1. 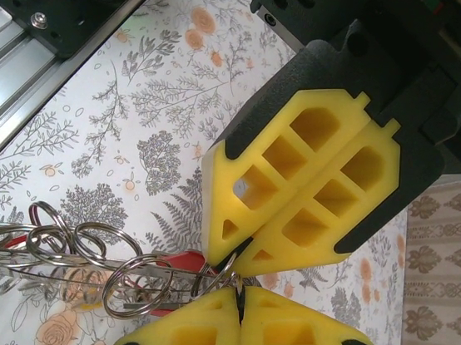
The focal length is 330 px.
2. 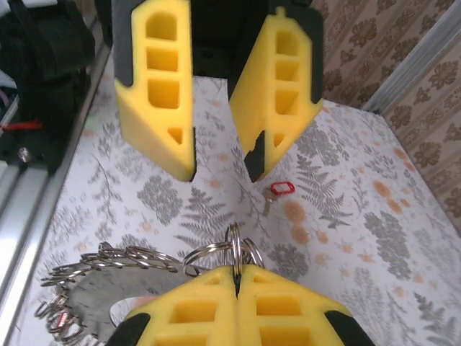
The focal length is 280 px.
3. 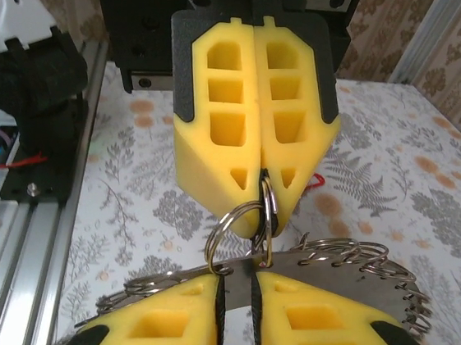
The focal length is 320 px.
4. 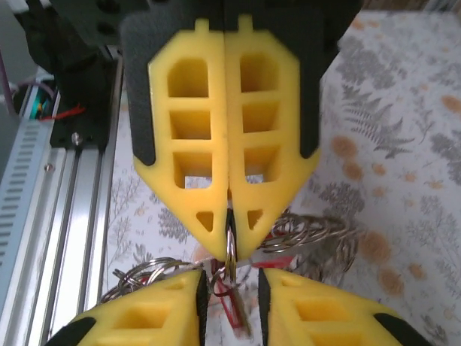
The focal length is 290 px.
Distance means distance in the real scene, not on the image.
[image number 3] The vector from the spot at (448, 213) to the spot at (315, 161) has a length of 48.8cm.
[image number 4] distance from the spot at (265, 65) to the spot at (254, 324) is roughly 28.3cm
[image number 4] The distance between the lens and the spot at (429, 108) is 48.5cm.
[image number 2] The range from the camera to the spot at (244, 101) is 13.1cm.
